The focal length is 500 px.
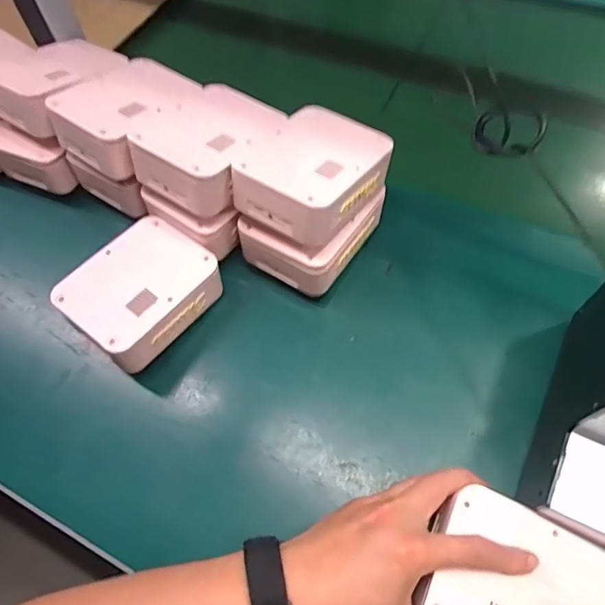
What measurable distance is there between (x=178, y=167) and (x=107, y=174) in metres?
0.103

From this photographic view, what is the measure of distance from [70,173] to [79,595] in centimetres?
40.4

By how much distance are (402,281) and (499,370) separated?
0.390 feet

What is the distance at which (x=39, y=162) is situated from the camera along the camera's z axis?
0.508m

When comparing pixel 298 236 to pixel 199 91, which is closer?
pixel 298 236

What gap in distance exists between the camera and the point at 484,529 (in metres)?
0.334

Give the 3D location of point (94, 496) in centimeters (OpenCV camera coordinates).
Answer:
(-19.6, 18.2, 46.6)

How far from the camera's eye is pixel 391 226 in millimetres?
501

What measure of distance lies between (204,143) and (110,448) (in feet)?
0.960

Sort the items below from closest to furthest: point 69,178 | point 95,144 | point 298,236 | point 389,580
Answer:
1. point 389,580
2. point 298,236
3. point 95,144
4. point 69,178

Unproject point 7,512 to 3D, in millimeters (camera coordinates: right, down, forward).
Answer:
(-699, 498, 1174)

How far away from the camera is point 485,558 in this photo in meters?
0.310

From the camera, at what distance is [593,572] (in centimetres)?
32.6

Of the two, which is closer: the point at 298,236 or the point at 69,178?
the point at 298,236

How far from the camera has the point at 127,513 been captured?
0.448 m

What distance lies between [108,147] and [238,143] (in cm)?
11.7

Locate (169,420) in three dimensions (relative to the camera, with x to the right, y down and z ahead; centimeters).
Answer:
(-12.2, 10.7, 45.2)

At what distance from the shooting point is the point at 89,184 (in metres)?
0.538

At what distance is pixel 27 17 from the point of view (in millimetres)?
532

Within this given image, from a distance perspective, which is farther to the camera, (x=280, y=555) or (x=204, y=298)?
(x=204, y=298)

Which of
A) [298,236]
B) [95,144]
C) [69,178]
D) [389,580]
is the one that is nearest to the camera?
[389,580]

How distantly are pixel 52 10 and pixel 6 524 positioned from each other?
114.8 centimetres

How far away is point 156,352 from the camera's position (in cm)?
44.5
